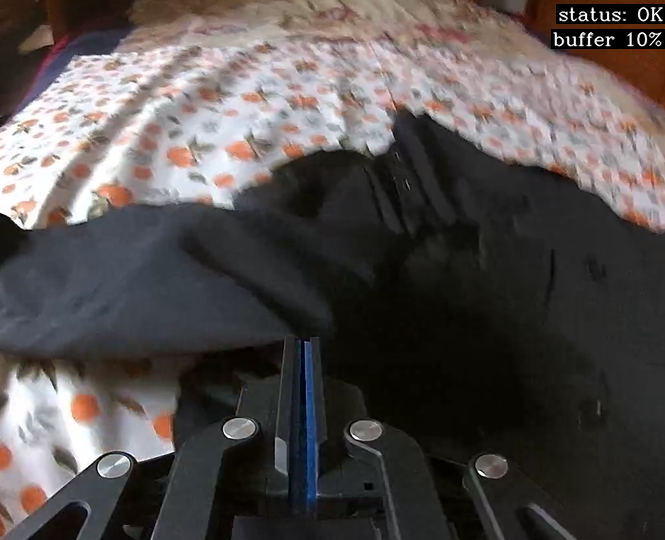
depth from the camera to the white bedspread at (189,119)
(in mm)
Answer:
469 mm.
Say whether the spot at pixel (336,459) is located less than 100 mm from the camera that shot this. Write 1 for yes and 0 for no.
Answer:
1
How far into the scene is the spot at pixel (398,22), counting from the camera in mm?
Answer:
1022 mm.
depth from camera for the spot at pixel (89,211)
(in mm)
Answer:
323 mm.
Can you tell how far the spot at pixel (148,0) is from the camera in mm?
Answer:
1002 mm.
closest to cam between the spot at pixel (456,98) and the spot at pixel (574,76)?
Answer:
The spot at pixel (456,98).
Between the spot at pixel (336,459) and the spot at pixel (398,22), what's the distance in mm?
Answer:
1240 mm.
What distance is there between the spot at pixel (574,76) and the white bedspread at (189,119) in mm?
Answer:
834 mm.
